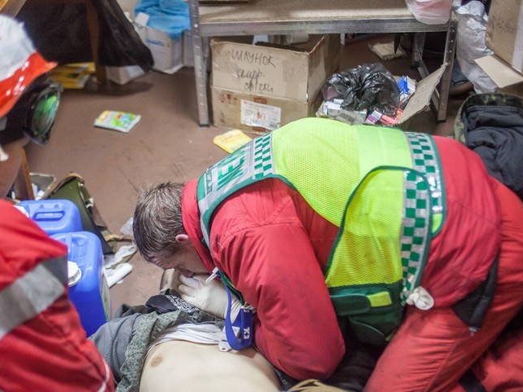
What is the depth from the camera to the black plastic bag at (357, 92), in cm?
290.8
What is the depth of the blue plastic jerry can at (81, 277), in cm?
188.3
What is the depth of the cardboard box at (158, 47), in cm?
366.2
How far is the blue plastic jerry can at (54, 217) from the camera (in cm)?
210.2
